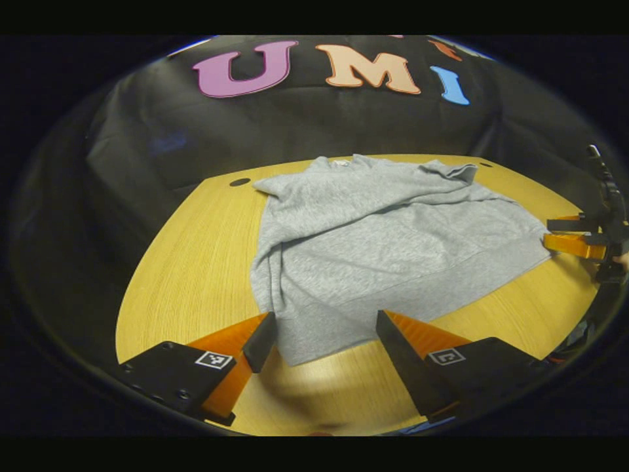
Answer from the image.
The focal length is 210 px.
How far into the scene is the grey sweatshirt at (377,249), counting from the camera?
[A] 49.4 cm
[B] 22.0 cm
[C] 74.1 cm
[D] 33.0 cm

[B]

between pixel (419,384) and pixel (164,273) which is further from camera
[A] pixel (419,384)
[B] pixel (164,273)

[B]

Depth of pixel (317,143) from the viewer?
[A] 44.5 cm
[B] 66.5 cm
[C] 99.5 cm
[D] 148.8 cm

[B]

i need the depth for pixel (152,285)
[A] 45.8 cm
[B] 10.1 cm
[C] 4.8 cm
[D] 21.5 cm

[D]

